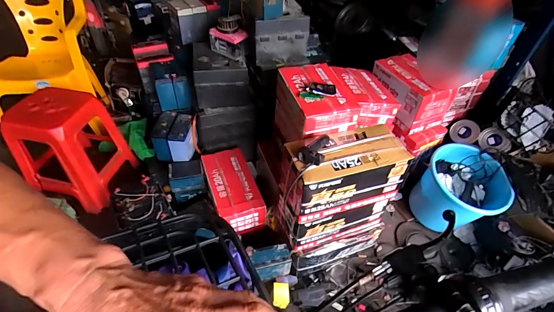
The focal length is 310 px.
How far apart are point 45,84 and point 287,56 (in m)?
1.154

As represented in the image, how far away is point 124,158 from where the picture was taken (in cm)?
154.4

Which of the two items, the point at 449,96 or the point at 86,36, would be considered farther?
the point at 86,36

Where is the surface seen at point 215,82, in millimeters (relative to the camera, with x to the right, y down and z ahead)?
(-263, -315, 1325)

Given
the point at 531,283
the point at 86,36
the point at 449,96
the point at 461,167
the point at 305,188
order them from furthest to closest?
the point at 86,36 > the point at 461,167 > the point at 449,96 > the point at 305,188 > the point at 531,283

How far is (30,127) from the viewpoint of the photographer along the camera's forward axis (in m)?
1.164

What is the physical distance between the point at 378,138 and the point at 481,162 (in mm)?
621

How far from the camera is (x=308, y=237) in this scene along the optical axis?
112.0 cm

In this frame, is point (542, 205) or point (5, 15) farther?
point (5, 15)

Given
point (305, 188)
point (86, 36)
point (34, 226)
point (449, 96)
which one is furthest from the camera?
point (86, 36)

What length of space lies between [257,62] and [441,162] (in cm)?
92.0

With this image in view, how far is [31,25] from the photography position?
63.77 inches

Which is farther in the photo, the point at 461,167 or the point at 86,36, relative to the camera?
the point at 86,36

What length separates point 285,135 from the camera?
126.6 centimetres

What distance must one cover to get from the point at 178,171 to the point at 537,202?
152.0 cm

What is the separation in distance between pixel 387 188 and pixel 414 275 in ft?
2.699

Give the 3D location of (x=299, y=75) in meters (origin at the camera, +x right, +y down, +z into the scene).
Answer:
(0.083, -0.293, 1.112)

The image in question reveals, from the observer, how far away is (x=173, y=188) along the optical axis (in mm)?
1412

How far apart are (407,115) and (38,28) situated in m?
1.903

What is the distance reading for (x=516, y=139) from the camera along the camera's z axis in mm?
1327

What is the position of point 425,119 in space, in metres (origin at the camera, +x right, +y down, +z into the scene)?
(0.609, -0.150, 1.257)

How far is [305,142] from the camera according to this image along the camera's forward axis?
3.177 ft

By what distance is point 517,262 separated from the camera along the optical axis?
115.4cm
